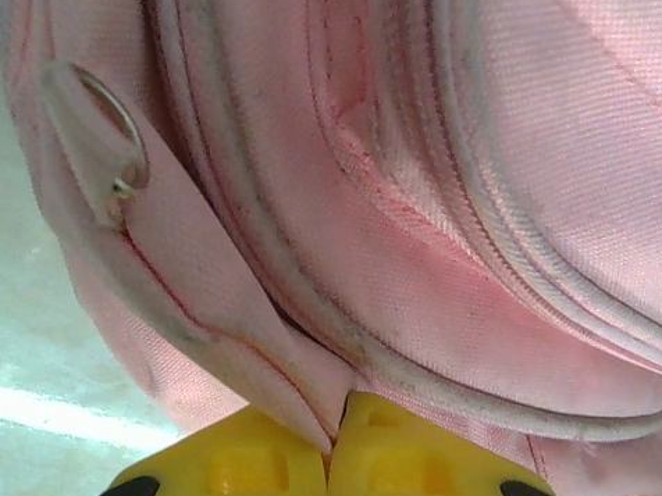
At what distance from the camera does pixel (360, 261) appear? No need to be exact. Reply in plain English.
Pixel (360, 261) sits about 0.09m away.
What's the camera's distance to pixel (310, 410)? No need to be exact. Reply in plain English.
0.08m, roughly.
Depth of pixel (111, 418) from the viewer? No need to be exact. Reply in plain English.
0.19m from the camera.
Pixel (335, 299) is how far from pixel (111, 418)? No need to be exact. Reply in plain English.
Roughly 0.14m.
